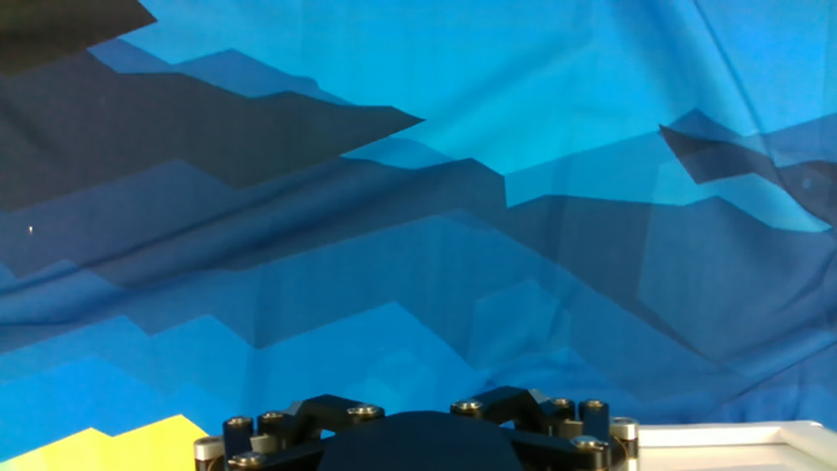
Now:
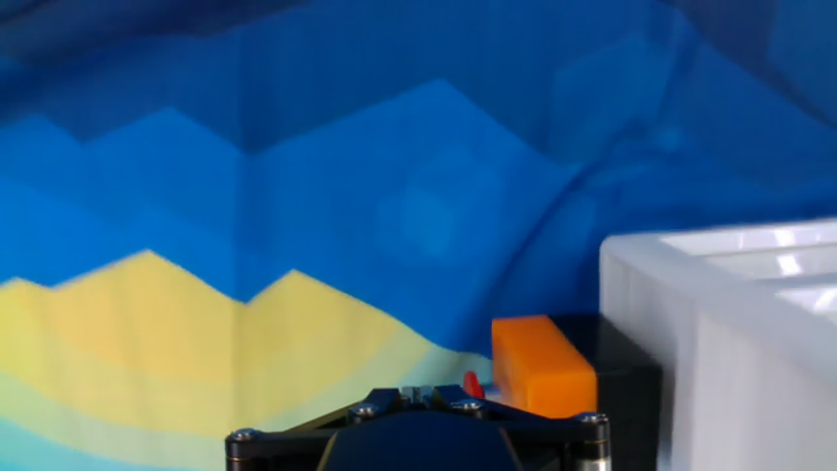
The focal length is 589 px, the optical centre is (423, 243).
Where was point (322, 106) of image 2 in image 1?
[310, 318]
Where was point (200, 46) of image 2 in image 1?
[234, 277]
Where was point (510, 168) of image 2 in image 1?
[442, 367]
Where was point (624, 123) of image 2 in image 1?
[527, 339]
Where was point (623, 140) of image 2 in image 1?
[527, 351]
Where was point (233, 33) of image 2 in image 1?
[256, 270]
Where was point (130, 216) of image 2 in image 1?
[172, 387]
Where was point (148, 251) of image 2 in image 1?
[180, 414]
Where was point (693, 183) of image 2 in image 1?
[585, 387]
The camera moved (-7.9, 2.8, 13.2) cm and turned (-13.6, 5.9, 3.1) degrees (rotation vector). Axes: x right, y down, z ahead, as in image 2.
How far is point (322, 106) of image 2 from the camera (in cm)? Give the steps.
In image 1: (310, 318)
Lens distortion: small
Without the rotation = (310, 318) rotated by (13.6, -5.9, -3.1) degrees = (246, 185)
Shift in y = 185 - 106 = 79 px
Pixels from centre = 185 - 243 = -58 px
Depth = (focal length * move down - pixels from centre * move ahead) / shift = (589 * 2.8 - (-58) * 13.2) / 79 = (1649.2 - (-765.6)) / 79 = 2414.8 / 79 = 30.6 cm
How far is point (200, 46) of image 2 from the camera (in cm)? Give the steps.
In image 1: (234, 277)
Lens distortion: small
Without the rotation = (234, 277) rotated by (13.6, -5.9, -3.1) degrees = (160, 147)
Shift in y = 147 - 46 = 101 px
Pixels from centre = 147 - 243 = -96 px
Depth = (focal length * move down - pixels from centre * move ahead) / shift = (589 * 2.8 - (-96) * 13.2) / 101 = (1649.2 - (-1267.2)) / 101 = 2916.4 / 101 = 28.9 cm
